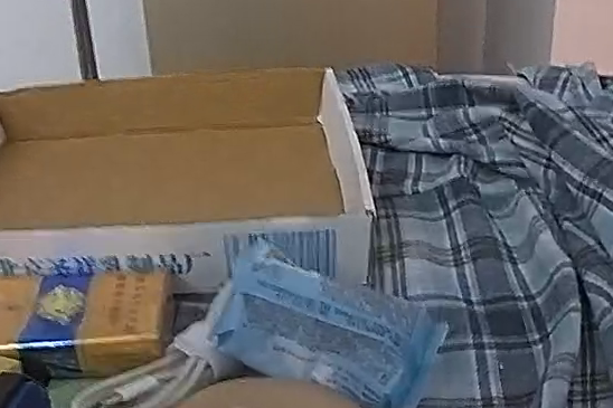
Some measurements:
Operator: How wide should I open the fingers to get around the blue plastic pack near (284, 321)?
Robot: Roughly 3.8 centimetres.
Operator: Estimate the distance between the camera and the blue plastic pack near (284, 321).
Robot: Roughly 24.0 centimetres.
Operator: Guess how far the cardboard box near (142, 174) is from the lens.
Robot: Roughly 41.3 centimetres.
Operator: What does the blue plastic pack near (284, 321) measure lengthwise?
Robot: Roughly 7.9 centimetres.
